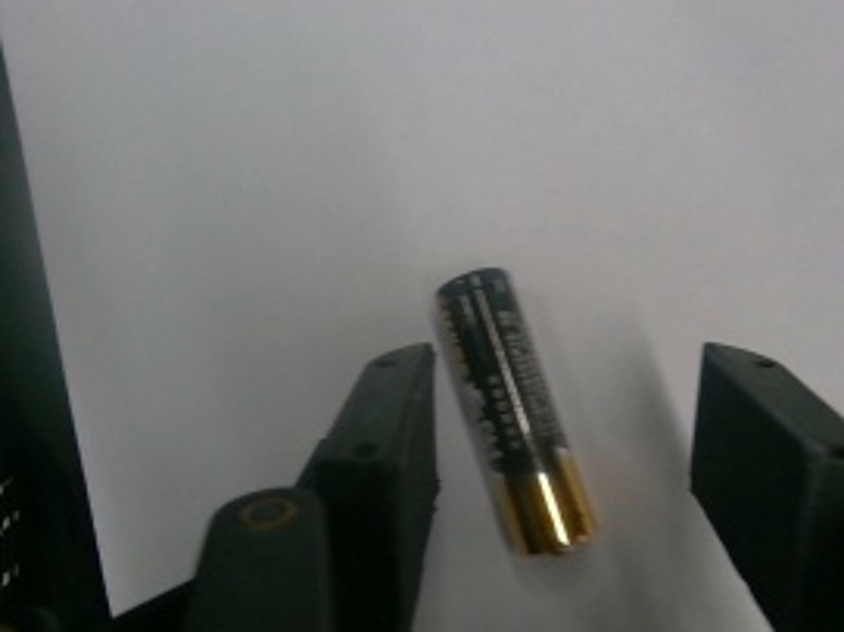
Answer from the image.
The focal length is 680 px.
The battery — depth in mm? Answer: 111 mm.
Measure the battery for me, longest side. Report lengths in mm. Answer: 49 mm.
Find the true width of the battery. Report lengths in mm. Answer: 14 mm.
